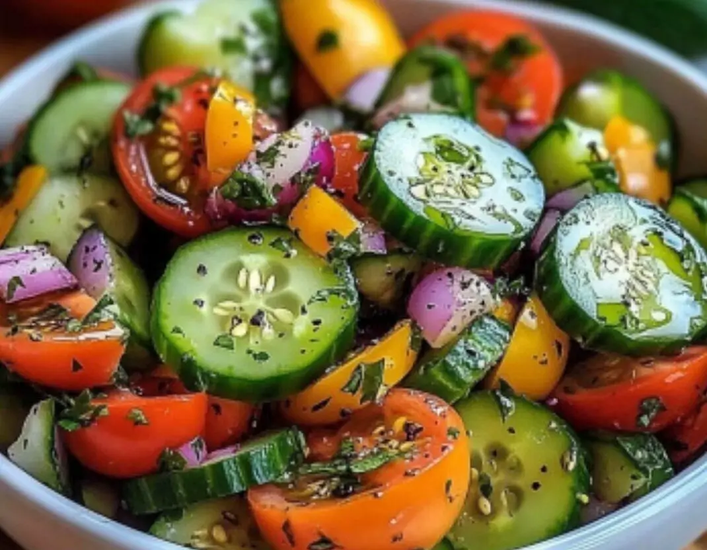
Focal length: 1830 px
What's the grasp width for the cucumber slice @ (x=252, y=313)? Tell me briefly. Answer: It's about 1.5 inches across.
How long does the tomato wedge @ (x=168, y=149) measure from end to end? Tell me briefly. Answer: close to 1.4 inches
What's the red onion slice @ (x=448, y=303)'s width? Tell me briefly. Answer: Approximately 0.6 inches.
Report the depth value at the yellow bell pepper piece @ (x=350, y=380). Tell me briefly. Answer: I'd estimate 13.6 inches.
